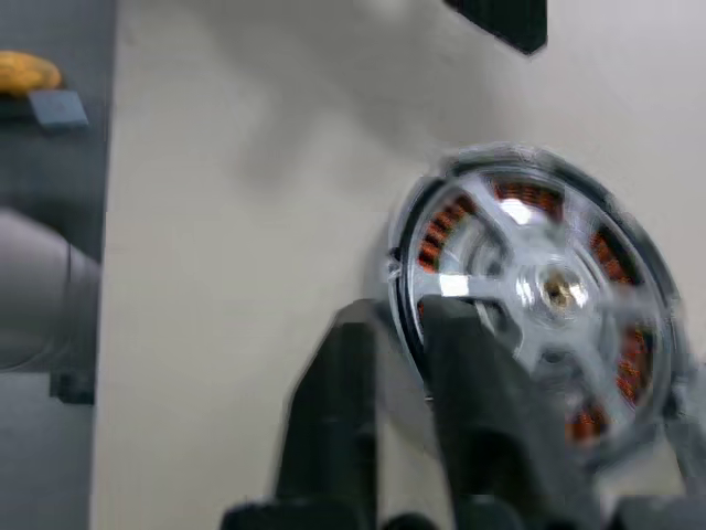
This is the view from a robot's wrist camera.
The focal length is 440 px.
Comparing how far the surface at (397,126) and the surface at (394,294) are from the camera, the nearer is the surface at (394,294).
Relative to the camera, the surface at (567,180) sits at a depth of 5 inches.
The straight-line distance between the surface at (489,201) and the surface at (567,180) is 1 inch.
